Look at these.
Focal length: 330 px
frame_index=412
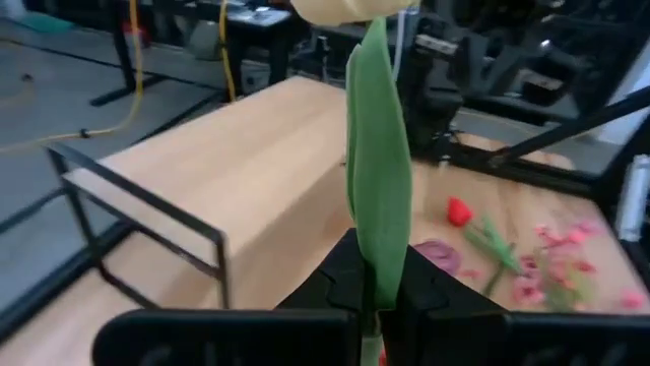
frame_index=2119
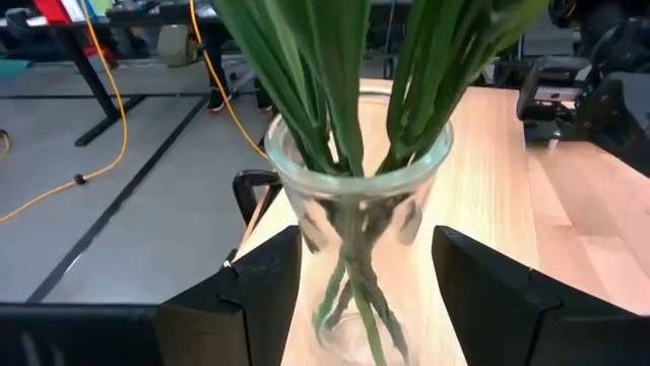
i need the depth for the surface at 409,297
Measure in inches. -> roughly 7.7 inches
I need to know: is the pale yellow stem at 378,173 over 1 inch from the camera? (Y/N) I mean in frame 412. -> Y
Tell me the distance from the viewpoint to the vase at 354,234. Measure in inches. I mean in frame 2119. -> roughly 3.9 inches
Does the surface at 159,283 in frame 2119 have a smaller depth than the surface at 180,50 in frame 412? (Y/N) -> Y
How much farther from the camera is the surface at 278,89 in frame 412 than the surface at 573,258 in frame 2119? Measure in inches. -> 6.2 inches
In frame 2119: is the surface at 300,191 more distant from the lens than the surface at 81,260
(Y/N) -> N
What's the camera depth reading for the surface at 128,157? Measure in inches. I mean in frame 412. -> roughly 13.3 inches
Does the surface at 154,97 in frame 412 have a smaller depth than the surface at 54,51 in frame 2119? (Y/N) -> Y
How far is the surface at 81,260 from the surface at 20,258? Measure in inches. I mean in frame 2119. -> roughly 12.1 inches
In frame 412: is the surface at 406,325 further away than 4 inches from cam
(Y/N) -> N
